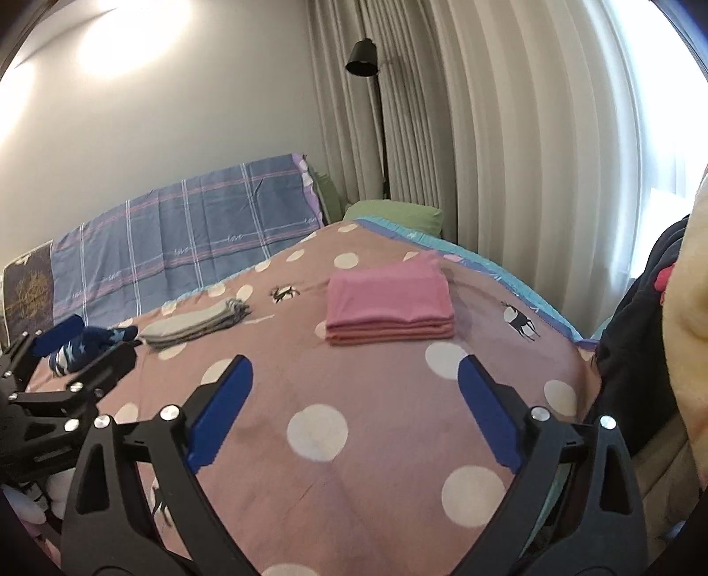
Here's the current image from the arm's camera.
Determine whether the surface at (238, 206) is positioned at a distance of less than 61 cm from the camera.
No

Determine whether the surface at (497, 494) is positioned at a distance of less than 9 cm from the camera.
No

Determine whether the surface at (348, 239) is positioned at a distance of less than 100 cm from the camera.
Yes

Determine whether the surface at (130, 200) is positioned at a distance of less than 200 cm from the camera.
Yes

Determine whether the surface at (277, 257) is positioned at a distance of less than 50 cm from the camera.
No

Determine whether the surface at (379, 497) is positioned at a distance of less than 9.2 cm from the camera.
No

